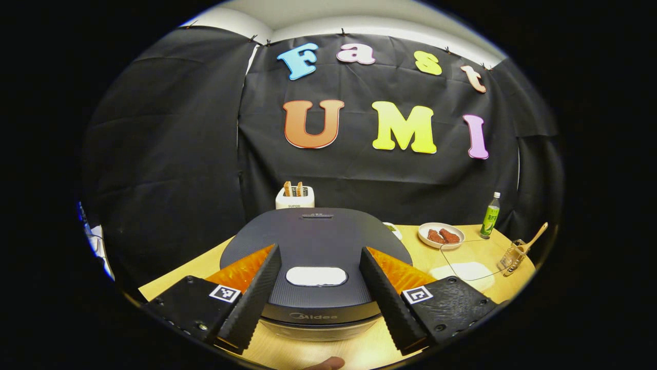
**Question:** Find the depth of the pale oval button at (316, 276). I need it in centimetres.
**Answer:** 12.1

**Question:** Measure how far the rice cooker at (315, 241) and point (386, 122) are from each other. I need it in centimetres.
**Answer:** 76.5

**Question:** I want to know how far the rice cooker at (315, 241) is from the camera. I need it in centimetres.
**Answer:** 17.7

**Question:** Straight-line distance, the white toaster at (294, 198) to the pale oval button at (316, 276), in centimetres?
**Answer:** 39.5

**Question:** the camera and the white toaster at (294, 198) more than 100 centimetres apart?
**Answer:** no

**Question:** Depth check: which is nearer the camera, the plate at (441, 235) or point (417, 154)?
**Answer:** plate at (441, 235)

